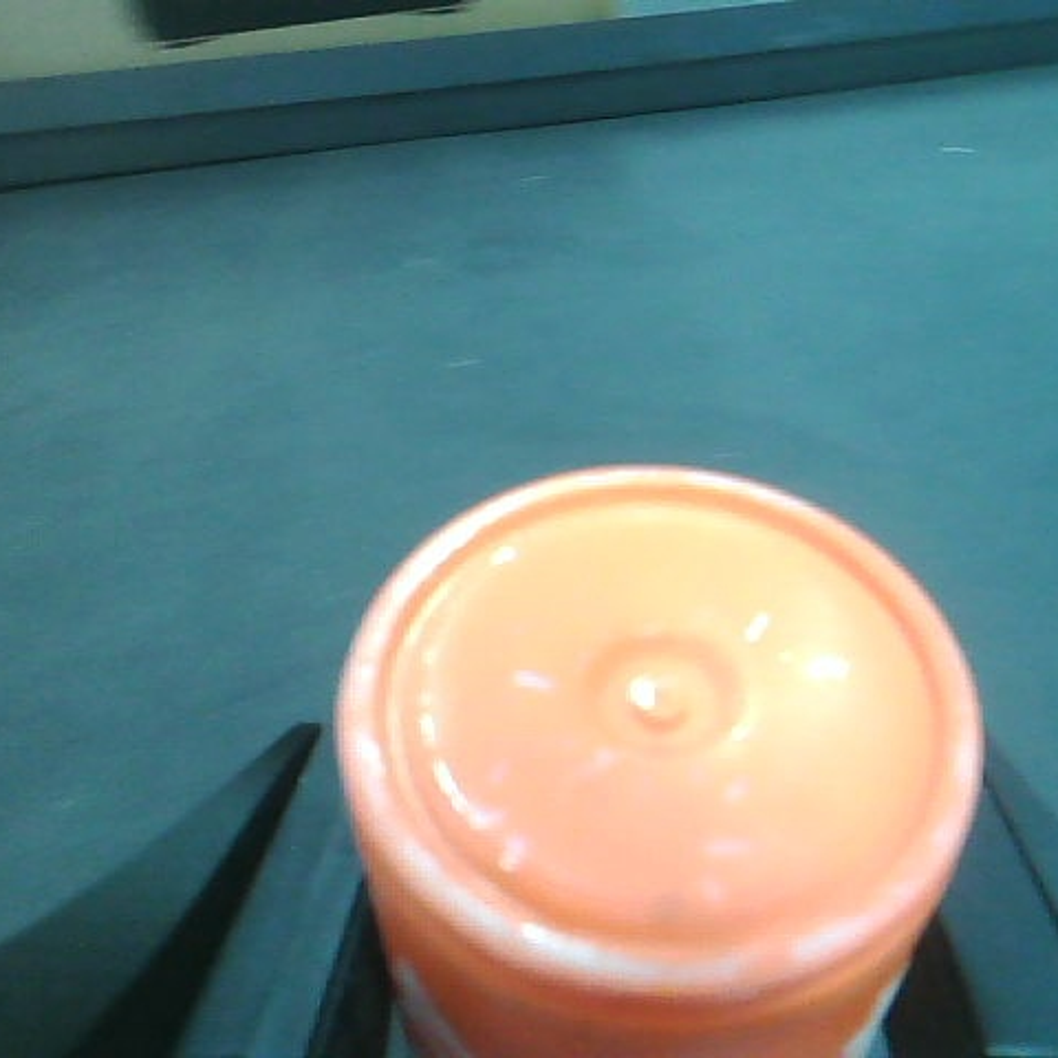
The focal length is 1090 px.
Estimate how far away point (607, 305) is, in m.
0.695
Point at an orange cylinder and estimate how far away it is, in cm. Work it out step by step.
Location: (660, 726)
Edges: (342, 762), (979, 762)
Size in the image = 979 - 342 = 637 px
Actual size ≈ 4.7 cm
Distance = focal length × actual size / size in the image = 1090 × 4.7 / 637 = 8.0 cm
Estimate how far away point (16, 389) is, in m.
0.668
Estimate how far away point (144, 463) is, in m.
0.611
